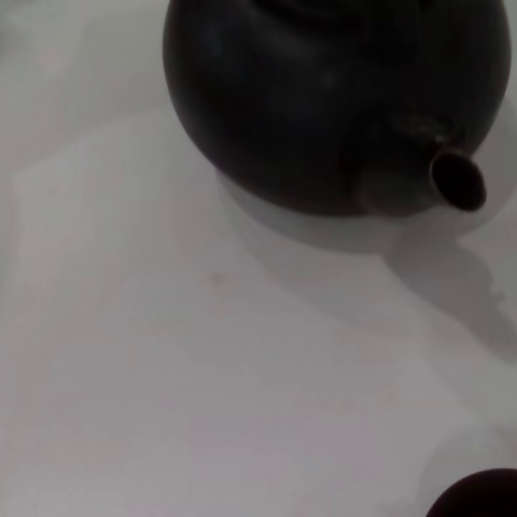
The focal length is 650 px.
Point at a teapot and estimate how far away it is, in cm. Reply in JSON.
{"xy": [311, 97], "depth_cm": 21.0}
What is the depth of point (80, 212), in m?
0.275
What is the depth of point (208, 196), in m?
0.282
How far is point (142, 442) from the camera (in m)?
0.224
